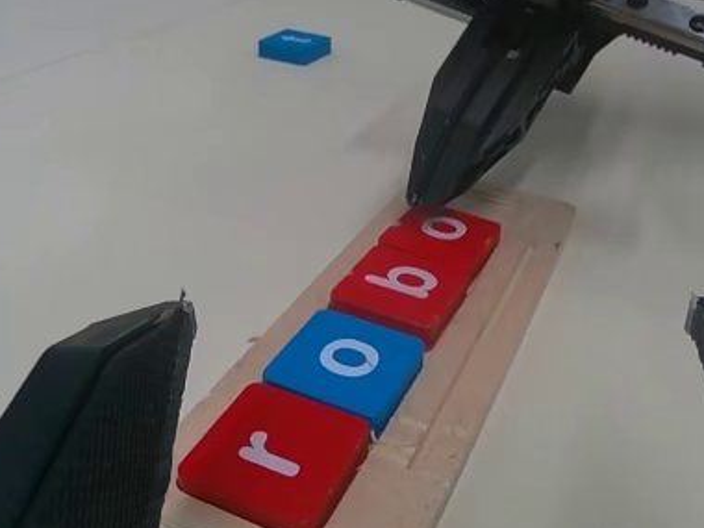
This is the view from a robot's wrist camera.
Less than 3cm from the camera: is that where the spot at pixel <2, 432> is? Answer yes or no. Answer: No
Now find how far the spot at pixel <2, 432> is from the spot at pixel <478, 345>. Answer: ~0.139m
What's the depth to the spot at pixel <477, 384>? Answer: 0.178m.
